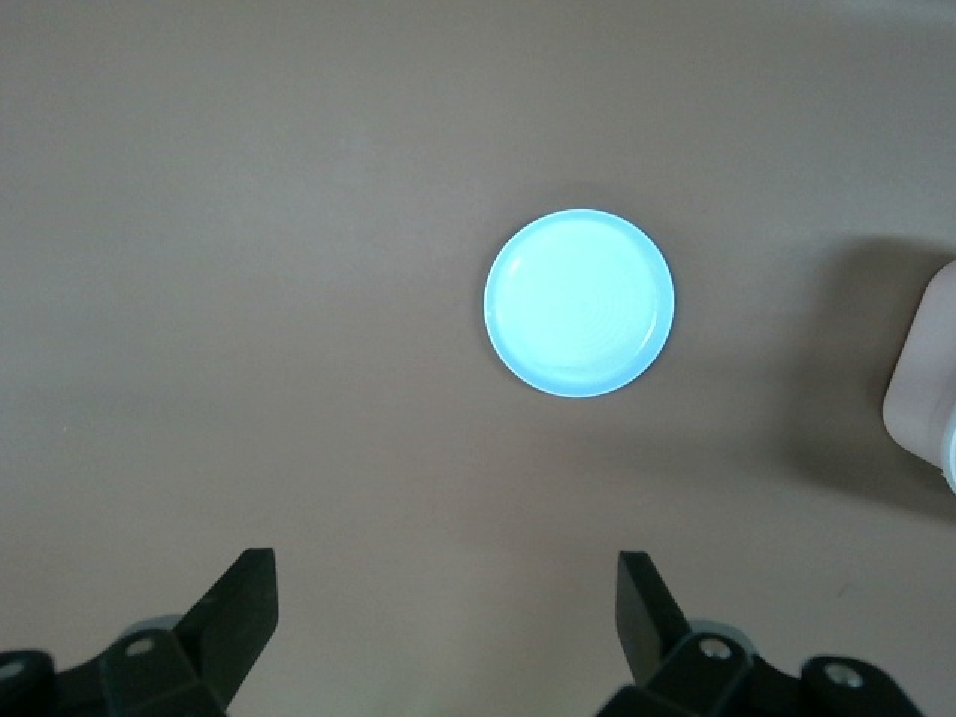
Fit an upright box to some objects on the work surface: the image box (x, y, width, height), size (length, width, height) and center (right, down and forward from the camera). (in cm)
light blue round lid: [484, 209, 190, 188], [18.1, 18.1, 1.5], [10.0, -5.4, 58.5] cm

